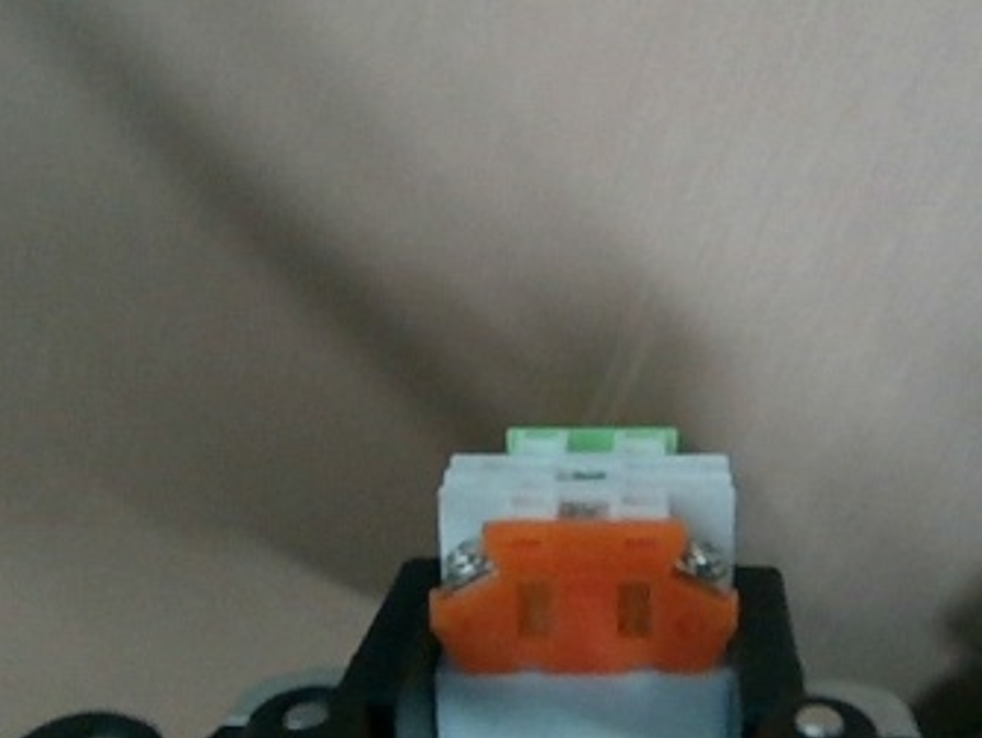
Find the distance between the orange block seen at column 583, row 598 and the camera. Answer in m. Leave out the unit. 0.131
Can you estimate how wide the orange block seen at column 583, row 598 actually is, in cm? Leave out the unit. 1.8
